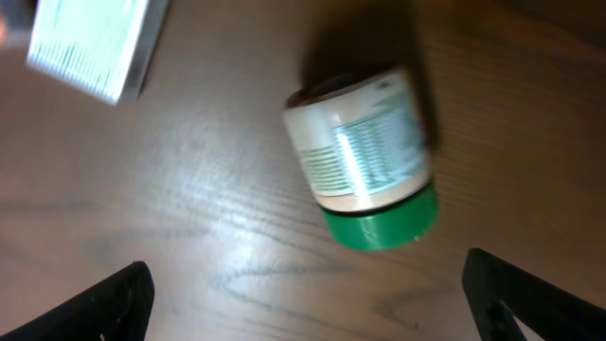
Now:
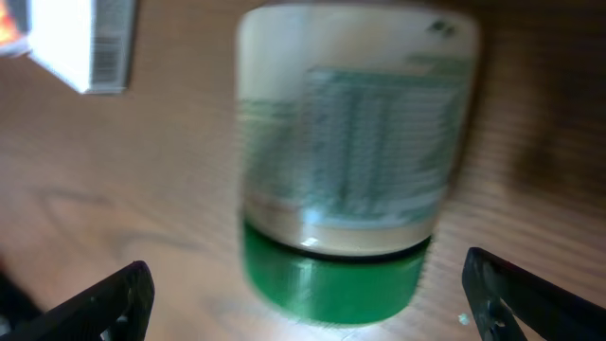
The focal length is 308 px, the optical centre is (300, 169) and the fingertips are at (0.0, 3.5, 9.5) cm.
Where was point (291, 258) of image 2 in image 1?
[359, 218]
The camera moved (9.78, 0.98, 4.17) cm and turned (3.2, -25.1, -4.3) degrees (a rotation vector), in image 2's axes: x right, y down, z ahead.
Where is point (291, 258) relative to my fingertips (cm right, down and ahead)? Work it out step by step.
Match in image 1: (359, 218)
Lens distortion: small
Without the rotation = (359, 218) rotated by (-3.2, 25.1, 4.3) degrees = (519, 260)
Shift in x = 519 - 291 = 228 px
Pixels from centre = 519 - 300 = 219 px
Depth = (focal length * move right - pixels from centre * move ahead) / shift = (308 * 9.78 - 219 * 4.17) / 228 = (3012.24 - 913.23) / 228 = 2099.01 / 228 = 9.2 cm
Right of the camera = (x - centre x) * depth / focal length = (291 - 300) * 9.2 / 308 = -0.3 cm
Down from the camera = (y - centre y) * depth / focal length = (258 - 169) * 9.2 / 308 = 2.7 cm
Offset = (right, down, depth) - fingertips = (-0.3, 2.7, 9.2) - (0.0, 3.5, 9.5) = (-0.3, -0.8, -0.3) cm
Between the fingers? yes
